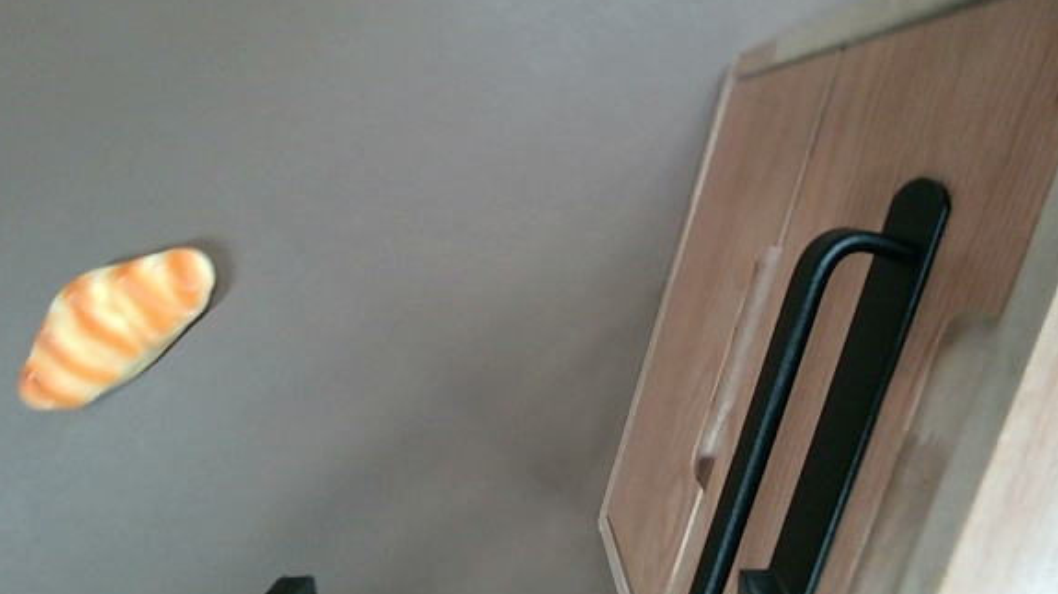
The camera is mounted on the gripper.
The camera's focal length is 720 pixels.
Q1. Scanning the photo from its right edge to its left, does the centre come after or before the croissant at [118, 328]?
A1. Before

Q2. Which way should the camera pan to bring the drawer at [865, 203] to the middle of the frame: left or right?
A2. Right

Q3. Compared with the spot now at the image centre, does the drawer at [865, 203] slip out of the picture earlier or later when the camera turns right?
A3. Later

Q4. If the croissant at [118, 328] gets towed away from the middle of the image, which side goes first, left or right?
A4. Left

